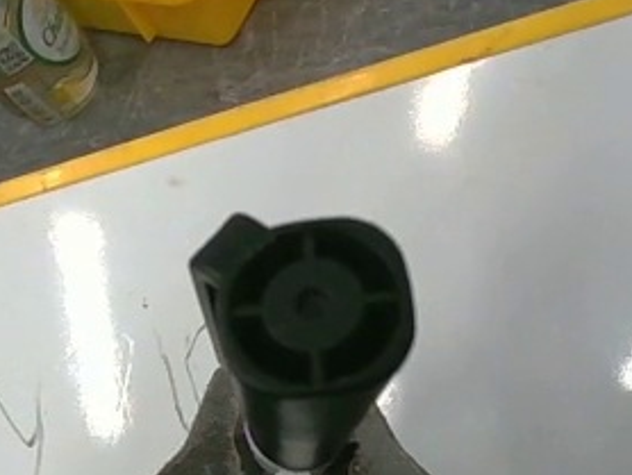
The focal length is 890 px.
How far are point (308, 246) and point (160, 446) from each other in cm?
17.3

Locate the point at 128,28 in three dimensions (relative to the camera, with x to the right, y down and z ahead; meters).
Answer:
(-0.114, -0.126, 0.544)

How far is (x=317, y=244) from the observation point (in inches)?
2.62

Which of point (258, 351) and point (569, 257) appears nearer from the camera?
point (258, 351)

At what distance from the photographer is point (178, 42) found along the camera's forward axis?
0.534 m

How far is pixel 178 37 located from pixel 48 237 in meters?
0.318

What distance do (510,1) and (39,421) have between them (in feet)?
1.071

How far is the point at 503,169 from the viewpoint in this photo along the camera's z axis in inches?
7.75

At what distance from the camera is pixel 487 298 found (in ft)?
0.661

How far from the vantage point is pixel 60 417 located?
0.233m

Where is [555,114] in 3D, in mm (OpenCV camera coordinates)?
(51, -26, 193)

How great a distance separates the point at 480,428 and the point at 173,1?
13.01 inches

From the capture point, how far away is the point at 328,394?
0.068 metres

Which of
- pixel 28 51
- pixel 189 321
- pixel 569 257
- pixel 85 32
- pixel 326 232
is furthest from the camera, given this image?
pixel 85 32

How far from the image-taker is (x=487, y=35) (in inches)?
7.61

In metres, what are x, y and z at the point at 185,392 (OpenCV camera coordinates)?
(-0.033, 0.039, 0.222)

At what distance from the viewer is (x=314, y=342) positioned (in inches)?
2.64

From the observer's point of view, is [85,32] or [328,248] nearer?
[328,248]

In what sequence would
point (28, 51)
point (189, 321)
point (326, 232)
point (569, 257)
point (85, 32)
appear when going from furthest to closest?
point (85, 32)
point (28, 51)
point (189, 321)
point (569, 257)
point (326, 232)

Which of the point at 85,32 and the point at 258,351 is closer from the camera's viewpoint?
the point at 258,351

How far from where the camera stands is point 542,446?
0.662 ft

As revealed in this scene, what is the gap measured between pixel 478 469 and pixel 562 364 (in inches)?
1.25

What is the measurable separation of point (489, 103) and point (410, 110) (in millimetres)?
17
